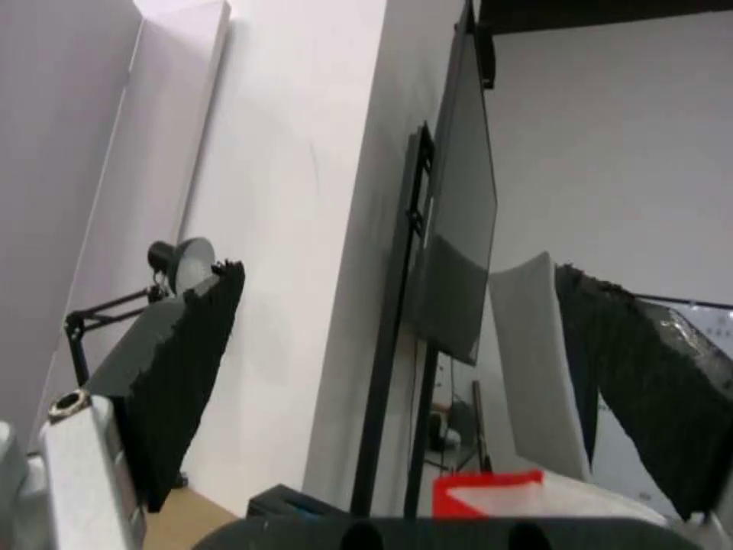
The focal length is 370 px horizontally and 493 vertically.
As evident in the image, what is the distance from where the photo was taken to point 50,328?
3.694 feet

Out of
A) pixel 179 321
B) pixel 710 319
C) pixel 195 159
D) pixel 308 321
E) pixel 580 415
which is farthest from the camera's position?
pixel 710 319

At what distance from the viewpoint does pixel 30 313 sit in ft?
3.507

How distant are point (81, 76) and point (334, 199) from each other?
34.87 inches

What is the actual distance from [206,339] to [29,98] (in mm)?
1322

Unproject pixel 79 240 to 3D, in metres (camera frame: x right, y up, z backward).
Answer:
(-0.915, 0.078, -1.174)

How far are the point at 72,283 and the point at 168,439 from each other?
1.401 m

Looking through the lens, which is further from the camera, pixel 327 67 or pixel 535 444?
pixel 535 444

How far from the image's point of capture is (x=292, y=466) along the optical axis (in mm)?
829

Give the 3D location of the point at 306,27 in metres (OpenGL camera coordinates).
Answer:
(-0.169, 0.510, -1.031)

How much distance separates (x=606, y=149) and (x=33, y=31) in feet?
10.800

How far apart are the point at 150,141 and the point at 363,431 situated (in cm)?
93.0

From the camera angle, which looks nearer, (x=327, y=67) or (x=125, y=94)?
(x=327, y=67)

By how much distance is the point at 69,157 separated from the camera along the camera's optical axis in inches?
44.19

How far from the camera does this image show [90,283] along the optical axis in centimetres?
114.4

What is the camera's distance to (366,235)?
0.958m

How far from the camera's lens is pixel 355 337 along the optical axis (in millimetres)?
956

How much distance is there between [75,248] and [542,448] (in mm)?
1883

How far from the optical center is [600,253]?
270.9 centimetres

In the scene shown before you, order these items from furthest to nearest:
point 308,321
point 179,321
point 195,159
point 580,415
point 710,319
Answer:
point 710,319
point 580,415
point 195,159
point 308,321
point 179,321

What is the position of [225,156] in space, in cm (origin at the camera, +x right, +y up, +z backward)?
(-40.5, 25.0, -106.1)

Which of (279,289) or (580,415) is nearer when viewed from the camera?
(279,289)

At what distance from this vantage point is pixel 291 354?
0.879m
